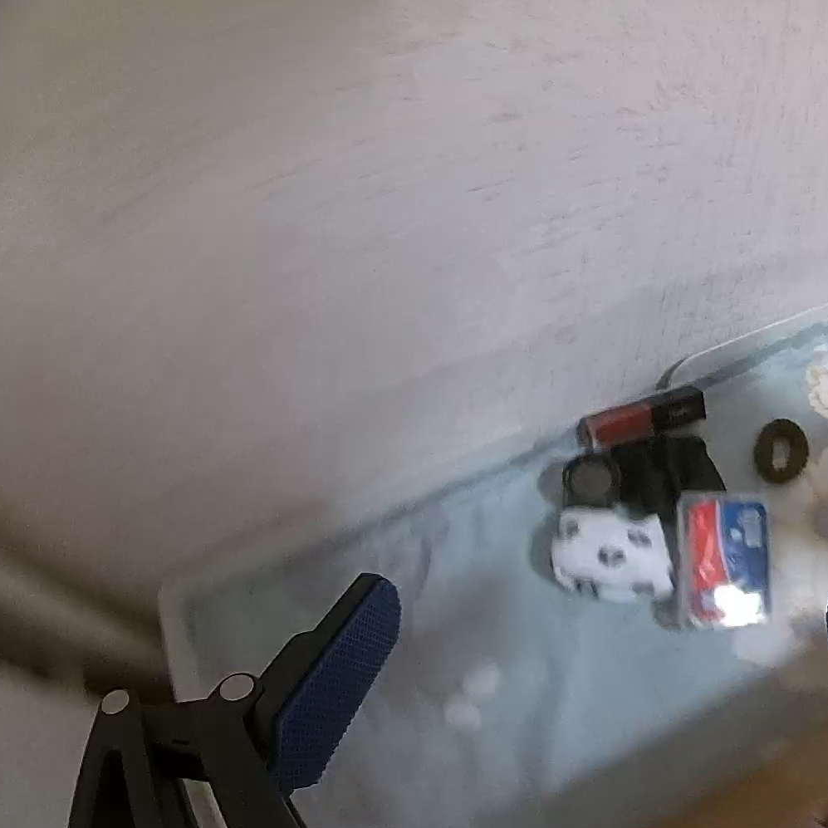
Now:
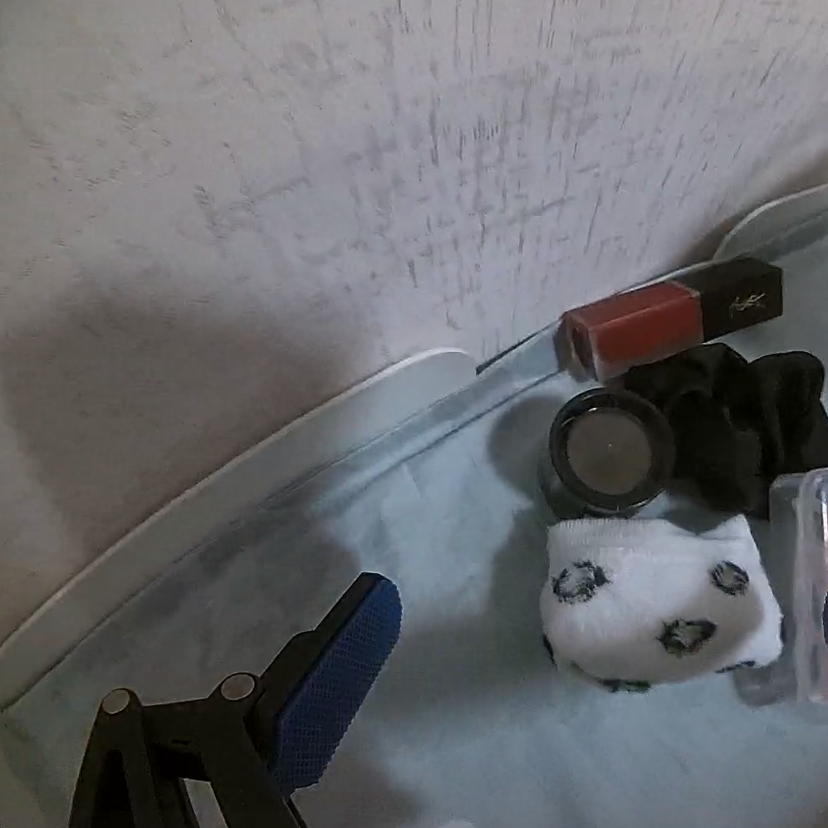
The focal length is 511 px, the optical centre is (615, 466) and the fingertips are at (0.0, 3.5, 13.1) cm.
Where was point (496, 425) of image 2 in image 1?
[543, 471]
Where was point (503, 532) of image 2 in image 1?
[540, 522]
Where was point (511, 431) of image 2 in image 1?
[551, 475]
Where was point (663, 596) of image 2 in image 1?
[603, 538]
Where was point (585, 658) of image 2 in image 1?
[564, 565]
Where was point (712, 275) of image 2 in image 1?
[662, 397]
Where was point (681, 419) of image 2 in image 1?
[628, 467]
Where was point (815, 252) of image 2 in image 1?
[745, 377]
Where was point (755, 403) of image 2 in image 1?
[664, 458]
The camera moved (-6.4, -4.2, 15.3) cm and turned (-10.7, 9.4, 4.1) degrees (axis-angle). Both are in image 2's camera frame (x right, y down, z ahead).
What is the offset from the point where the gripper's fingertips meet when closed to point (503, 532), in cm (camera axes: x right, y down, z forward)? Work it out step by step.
In image 1: (540, 522)
Lens distortion: small
Corrected for the turn = (540, 522) rotated by (10.7, -9.4, -4.1) degrees = (453, 435)
Disparity in y = 435 - 532 = -97 px
Pixels from centre = 435 - 466 = -31 px
Depth = (focal length * move down - pixels from centre * move ahead) / disparity = (511 * (-4.2) - (-31) * 15.3) / (-97) = (-2146.2 - (-474.3)) / (-97) = -1671.9 / (-97) = 17.2 cm
Right of the camera = (x - centre x) * depth / focal length = (503 - 615) * 17.2 / 511 = -3.8 cm
Down from the camera = (y - centre y) * depth / focal length = (532 - 466) * 17.2 / 511 = 2.2 cm
From the fingertips = (right, down, depth) - fingertips = (-3.8, 2.2, 17.2) - (0.0, 3.5, 13.1) = (-3.8, -1.3, 4.1) cm
If I closed now, would that point be between the fingertips? no
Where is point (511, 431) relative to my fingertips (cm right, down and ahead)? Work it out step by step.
In image 1: (551, 475)
Lens distortion: small
Corrected for the turn = (551, 475) rotated by (10.7, -9.4, -4.1) degrees = (459, 385)
Disparity in x = 459 - 511 = -52 px
Pixels from centre = 459 - 615 = -156 px
Depth = (focal length * move right - pixels from centre * move ahead) / disparity = (511 * (-6.4) - (-156) * 15.3) / (-52) = (-3270.4 - (-2386.8)) / (-52) = -883.6 / (-52) = 17.0 cm
Right of the camera = (x - centre x) * depth / focal length = (511 - 615) * 17.0 / 511 = -3.5 cm
Down from the camera = (y - centre y) * depth / focal length = (431 - 466) * 17.0 / 511 = -1.2 cm
From the fingertips = (right, down, depth) - fingertips = (-3.5, -1.2, 17.0) - (0.0, 3.5, 13.1) = (-3.5, -4.7, 3.9) cm
If I closed now, would that point be between the fingertips? no
